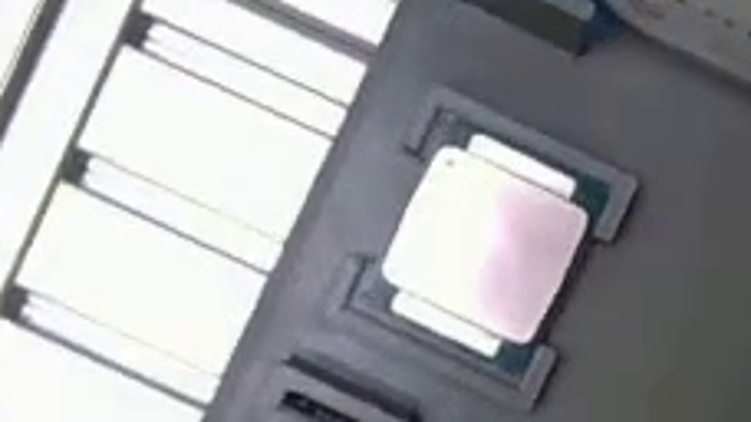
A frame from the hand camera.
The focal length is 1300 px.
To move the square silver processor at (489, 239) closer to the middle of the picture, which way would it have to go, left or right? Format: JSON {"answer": "left"}
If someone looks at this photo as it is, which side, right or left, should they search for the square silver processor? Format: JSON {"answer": "right"}
